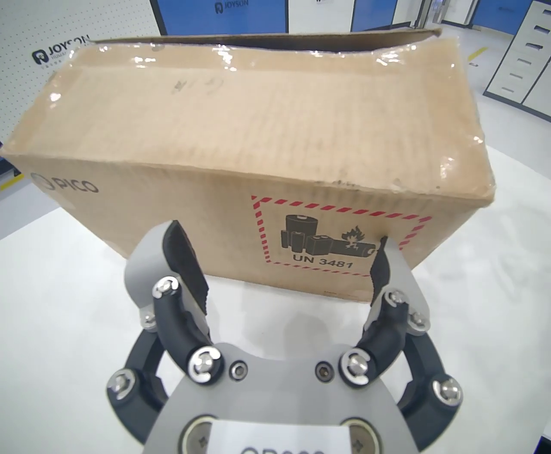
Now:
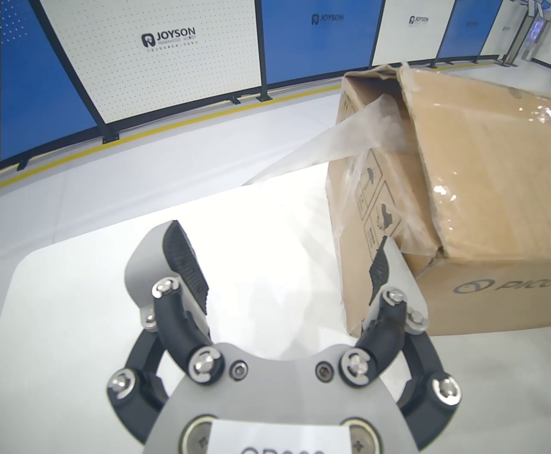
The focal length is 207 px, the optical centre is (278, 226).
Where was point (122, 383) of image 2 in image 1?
on the gripper
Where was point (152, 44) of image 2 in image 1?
[45, 60]
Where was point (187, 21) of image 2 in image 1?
[79, 29]
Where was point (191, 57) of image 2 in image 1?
hidden
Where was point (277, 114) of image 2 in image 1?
hidden
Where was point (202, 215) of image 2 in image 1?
[54, 227]
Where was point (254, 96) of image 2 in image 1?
hidden
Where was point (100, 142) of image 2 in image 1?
[10, 175]
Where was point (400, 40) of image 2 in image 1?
[310, 19]
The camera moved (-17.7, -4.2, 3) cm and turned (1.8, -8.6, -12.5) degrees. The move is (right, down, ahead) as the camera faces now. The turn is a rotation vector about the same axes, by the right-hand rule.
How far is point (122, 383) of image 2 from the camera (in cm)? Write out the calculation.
In image 1: it moves with the camera, so can't triangulate
Depth by eye ≈ 6.5 cm
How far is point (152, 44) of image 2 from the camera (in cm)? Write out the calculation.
In image 1: (45, 60)
Lens distortion: too large to triangulate
Depth by eye ≈ 143.0 cm
